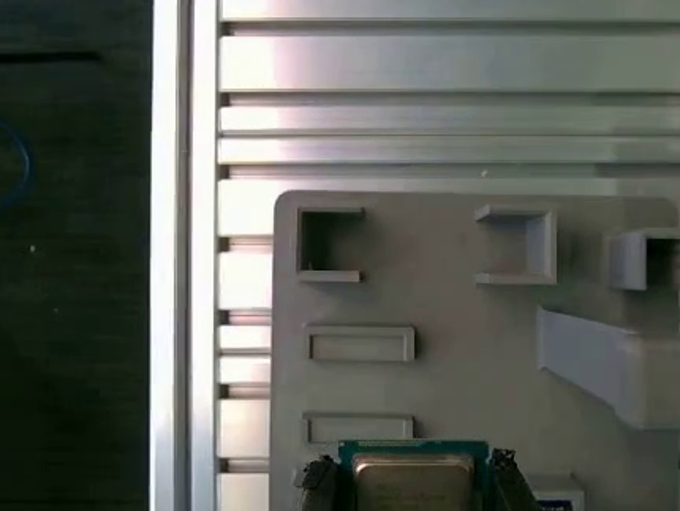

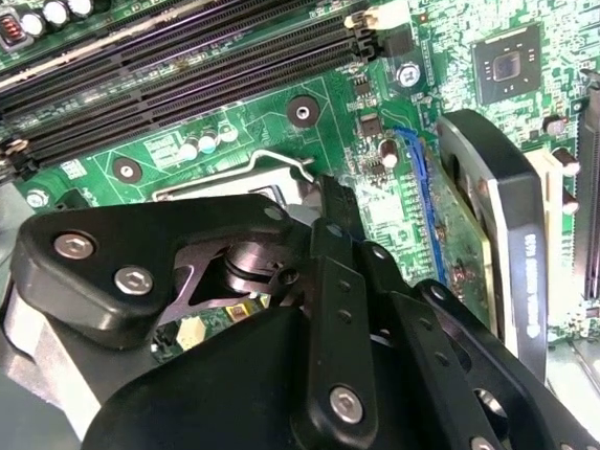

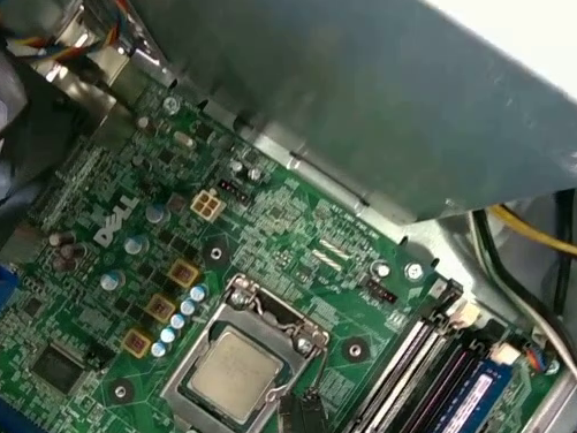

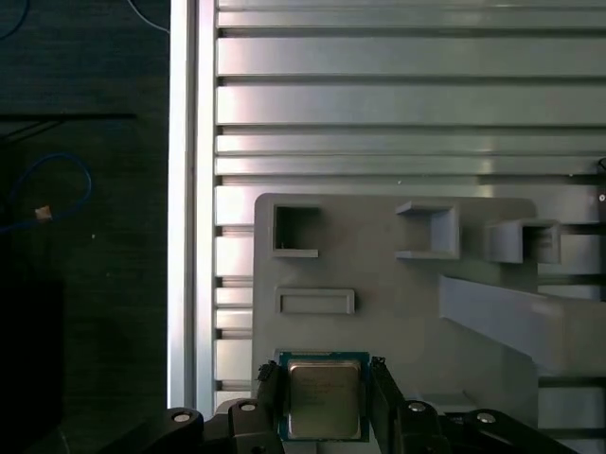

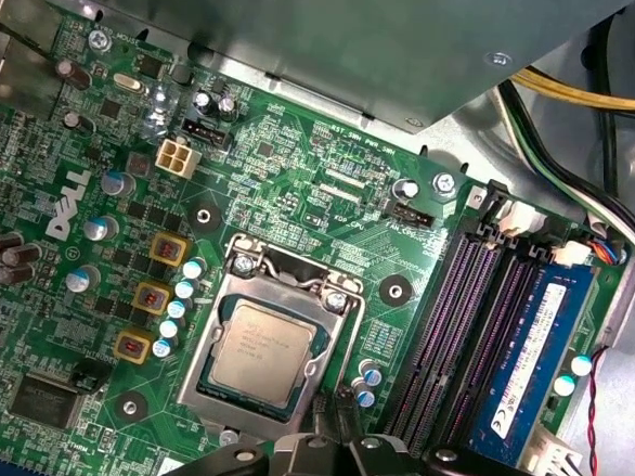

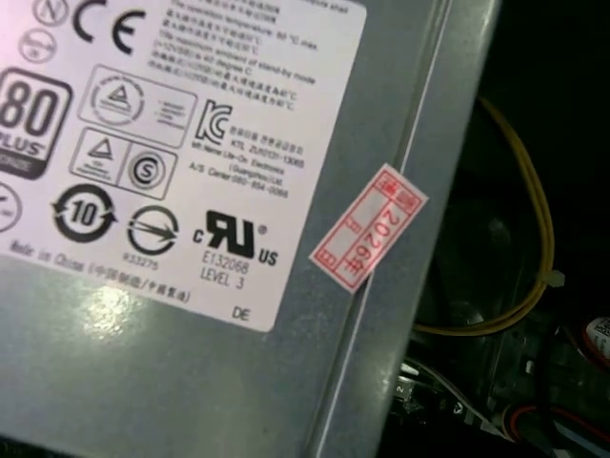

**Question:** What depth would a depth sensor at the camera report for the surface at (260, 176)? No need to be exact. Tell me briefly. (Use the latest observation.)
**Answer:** Roughly 5cm.

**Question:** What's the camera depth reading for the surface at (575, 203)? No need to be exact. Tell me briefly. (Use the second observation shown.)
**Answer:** 16cm or so.

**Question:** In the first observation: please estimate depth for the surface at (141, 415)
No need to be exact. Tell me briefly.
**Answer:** Roughly 120cm.

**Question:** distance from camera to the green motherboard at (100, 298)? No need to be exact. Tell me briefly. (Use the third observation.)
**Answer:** 20cm from the camera.

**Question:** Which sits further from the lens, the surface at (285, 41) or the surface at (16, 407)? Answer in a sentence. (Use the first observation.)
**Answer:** The surface at (16, 407) is farther.

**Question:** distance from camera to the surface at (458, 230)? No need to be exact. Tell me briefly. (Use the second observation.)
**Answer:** Close to 12cm.

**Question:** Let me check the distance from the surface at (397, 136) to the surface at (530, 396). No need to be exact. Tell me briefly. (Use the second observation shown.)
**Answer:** About 10cm, straight-line.

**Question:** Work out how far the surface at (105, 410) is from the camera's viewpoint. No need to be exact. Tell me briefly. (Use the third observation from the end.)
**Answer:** Close to 110cm.

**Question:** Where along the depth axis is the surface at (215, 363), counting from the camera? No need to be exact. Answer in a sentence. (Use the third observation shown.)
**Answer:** The camera is 19cm from the surface at (215, 363).

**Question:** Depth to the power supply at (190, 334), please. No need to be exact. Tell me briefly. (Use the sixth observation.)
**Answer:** Approximately 4cm.

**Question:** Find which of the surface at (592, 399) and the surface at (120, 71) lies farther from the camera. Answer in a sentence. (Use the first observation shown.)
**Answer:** The surface at (120, 71) is farther.

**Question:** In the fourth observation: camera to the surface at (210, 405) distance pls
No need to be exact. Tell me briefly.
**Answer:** About 29cm from the camera.

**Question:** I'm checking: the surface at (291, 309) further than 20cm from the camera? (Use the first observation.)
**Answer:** yes

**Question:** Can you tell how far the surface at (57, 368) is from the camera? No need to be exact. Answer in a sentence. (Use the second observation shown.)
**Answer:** It's roughly 7cm from the lens.

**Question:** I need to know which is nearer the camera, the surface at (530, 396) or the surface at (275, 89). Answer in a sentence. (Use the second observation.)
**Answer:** Pretty sure it's the surface at (530, 396).

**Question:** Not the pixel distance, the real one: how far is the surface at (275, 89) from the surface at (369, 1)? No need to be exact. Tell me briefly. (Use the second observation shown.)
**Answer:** About 4cm.

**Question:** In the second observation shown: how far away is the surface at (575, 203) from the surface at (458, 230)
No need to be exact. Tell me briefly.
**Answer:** About 7cm.

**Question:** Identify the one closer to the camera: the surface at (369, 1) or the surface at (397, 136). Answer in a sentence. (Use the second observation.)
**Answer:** The nearer one is the surface at (369, 1).

